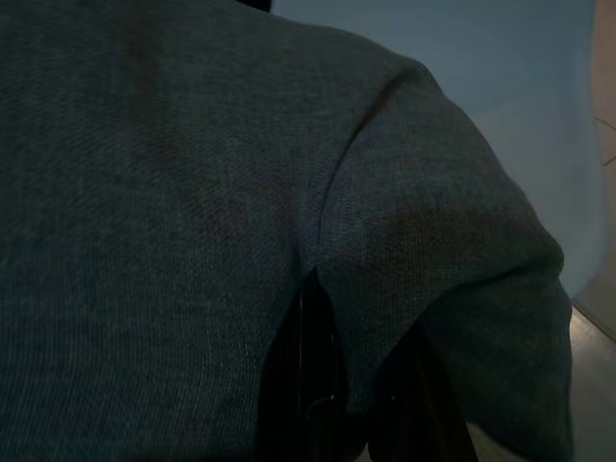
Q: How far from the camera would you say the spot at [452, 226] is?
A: Estimated at 0.09 m.
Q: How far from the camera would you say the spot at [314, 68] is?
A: Estimated at 0.12 m.
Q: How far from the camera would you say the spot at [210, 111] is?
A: Estimated at 0.11 m.
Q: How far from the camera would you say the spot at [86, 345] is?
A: Estimated at 0.08 m.
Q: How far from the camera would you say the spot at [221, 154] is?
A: Estimated at 0.10 m.
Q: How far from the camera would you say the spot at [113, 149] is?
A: Estimated at 0.09 m.
